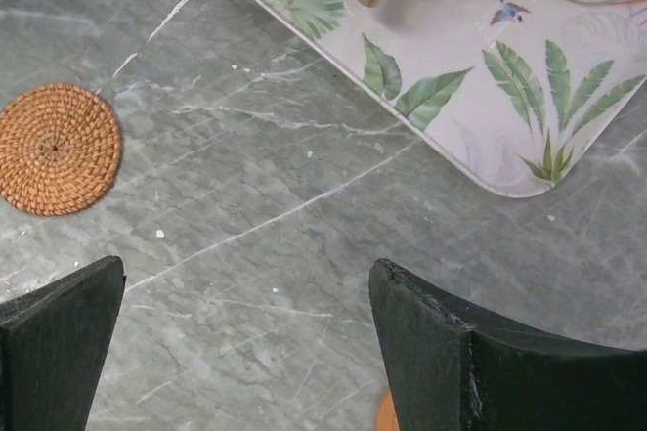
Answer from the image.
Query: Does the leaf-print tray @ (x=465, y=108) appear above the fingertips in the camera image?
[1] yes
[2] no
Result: [1] yes
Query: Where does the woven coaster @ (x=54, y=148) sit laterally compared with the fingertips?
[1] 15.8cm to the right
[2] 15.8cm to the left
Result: [2] 15.8cm to the left
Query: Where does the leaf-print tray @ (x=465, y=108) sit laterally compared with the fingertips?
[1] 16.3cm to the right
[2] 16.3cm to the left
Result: [1] 16.3cm to the right
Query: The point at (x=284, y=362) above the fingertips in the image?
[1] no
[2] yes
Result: [1] no
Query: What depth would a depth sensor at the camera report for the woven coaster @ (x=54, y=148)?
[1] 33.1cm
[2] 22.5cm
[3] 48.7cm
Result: [1] 33.1cm
